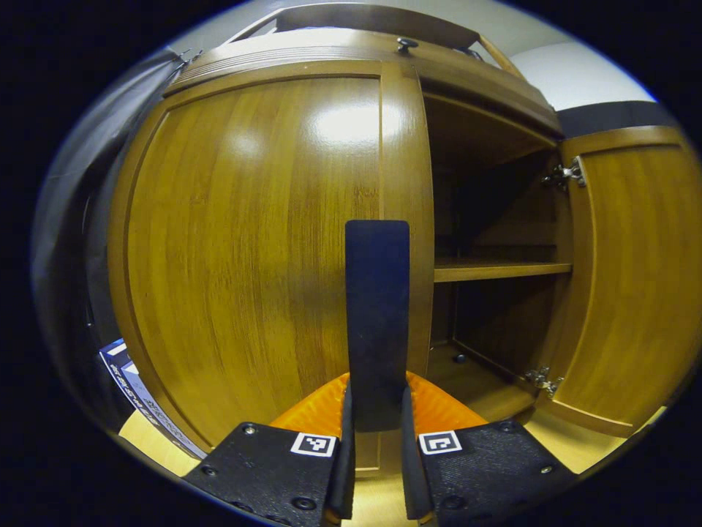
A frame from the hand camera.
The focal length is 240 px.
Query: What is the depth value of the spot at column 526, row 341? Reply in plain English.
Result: In camera coordinates, the spot at column 526, row 341 has a depth of 30.7 cm.
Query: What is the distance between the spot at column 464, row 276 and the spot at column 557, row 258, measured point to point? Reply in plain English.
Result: As the crow flies, the spot at column 464, row 276 to the spot at column 557, row 258 is 21.0 cm.
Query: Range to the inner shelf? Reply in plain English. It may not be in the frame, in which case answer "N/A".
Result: From where the picture was taken, the inner shelf is about 19.1 cm away.
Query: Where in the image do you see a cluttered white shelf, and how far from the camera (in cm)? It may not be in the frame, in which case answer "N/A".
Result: N/A
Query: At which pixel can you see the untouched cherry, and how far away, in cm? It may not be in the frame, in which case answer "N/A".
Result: N/A
